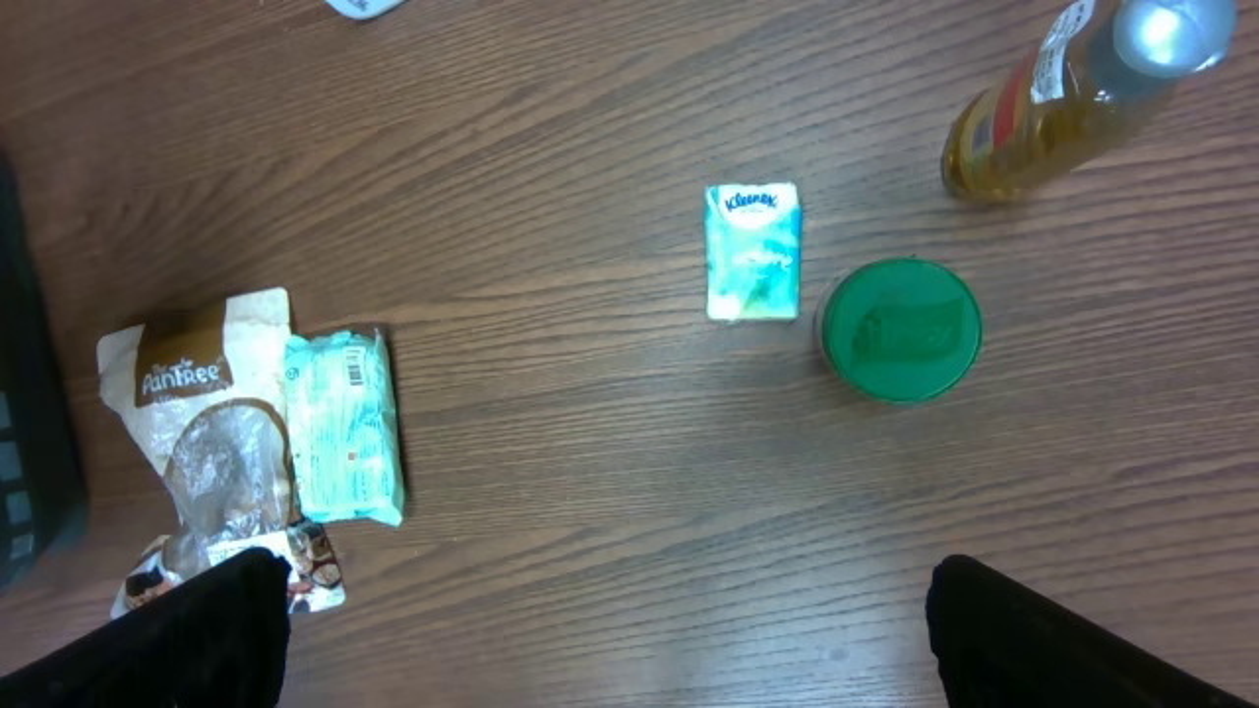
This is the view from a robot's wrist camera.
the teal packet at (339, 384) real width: 0.07m.
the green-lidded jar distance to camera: 0.28m.
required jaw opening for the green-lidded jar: 0.07m.
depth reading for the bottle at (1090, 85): 0.21m.
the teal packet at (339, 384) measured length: 0.12m.
